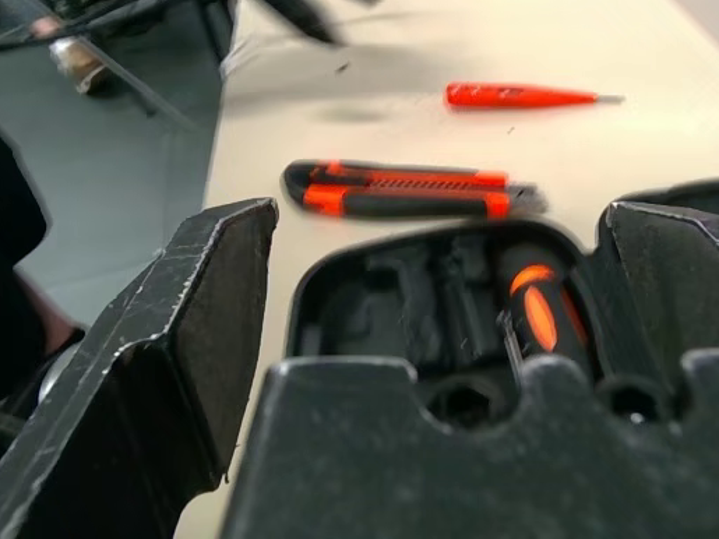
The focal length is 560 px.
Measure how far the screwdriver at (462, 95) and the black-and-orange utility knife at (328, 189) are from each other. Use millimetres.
121 millimetres.
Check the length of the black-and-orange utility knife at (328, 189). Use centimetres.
16 centimetres.
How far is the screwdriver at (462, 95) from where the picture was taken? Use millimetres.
387 millimetres.
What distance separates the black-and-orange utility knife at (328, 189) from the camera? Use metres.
0.33 metres.
